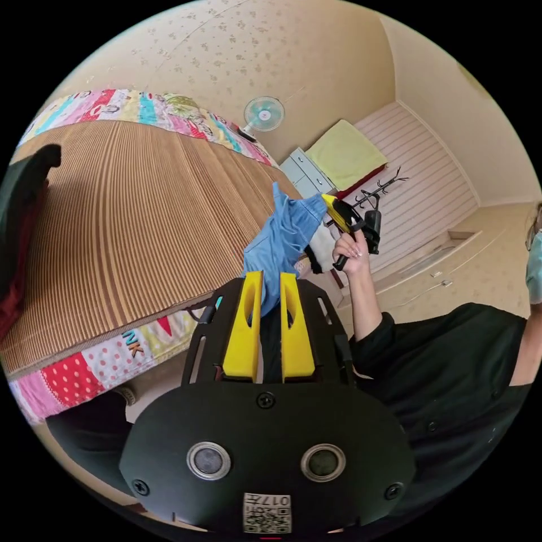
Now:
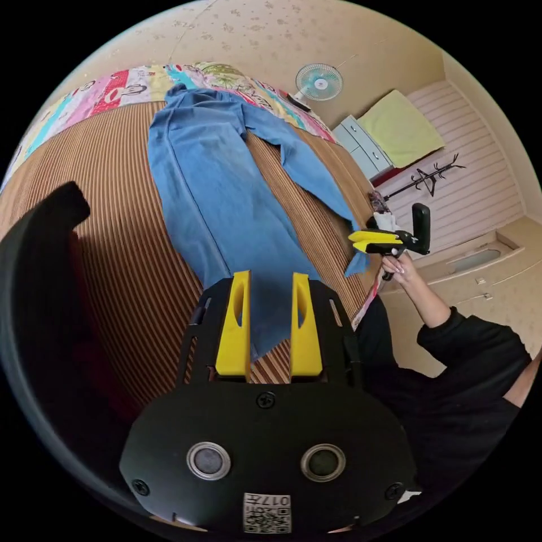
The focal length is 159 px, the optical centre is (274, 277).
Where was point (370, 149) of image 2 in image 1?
[314, 176]
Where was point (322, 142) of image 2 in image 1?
[254, 164]
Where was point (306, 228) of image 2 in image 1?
[200, 215]
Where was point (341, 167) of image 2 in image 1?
[270, 184]
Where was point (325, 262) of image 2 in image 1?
[215, 242]
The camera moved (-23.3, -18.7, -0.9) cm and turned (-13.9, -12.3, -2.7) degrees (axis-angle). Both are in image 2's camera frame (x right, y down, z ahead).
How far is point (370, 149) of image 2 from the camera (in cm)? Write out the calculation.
Same point in image 1: (314, 176)
Lens distortion: too large to triangulate
Estimated depth ~ 154.3 cm
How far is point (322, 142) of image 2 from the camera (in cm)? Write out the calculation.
Same point in image 1: (254, 164)
Lens distortion: too large to triangulate
Estimated depth ~ 83.6 cm
